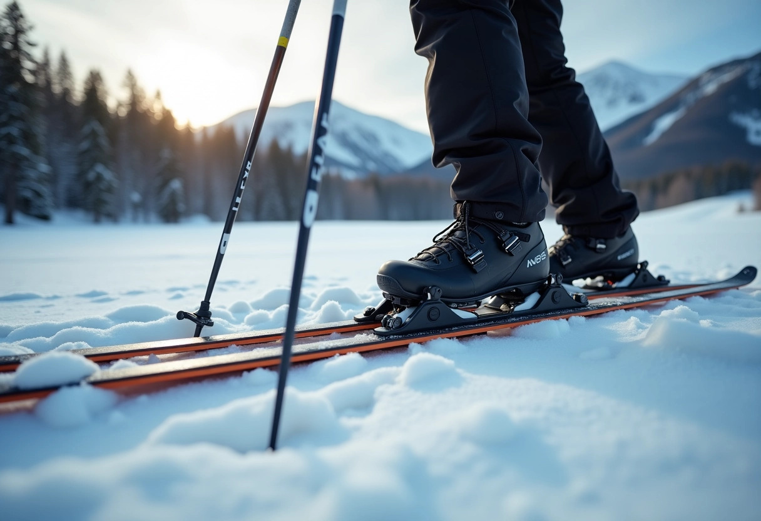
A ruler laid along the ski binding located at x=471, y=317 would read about 15.5 in.
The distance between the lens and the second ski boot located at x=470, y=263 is 31.0 in.
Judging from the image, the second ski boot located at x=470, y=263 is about 11.7 in long.
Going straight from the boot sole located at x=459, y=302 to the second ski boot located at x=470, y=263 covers 2.7 in.
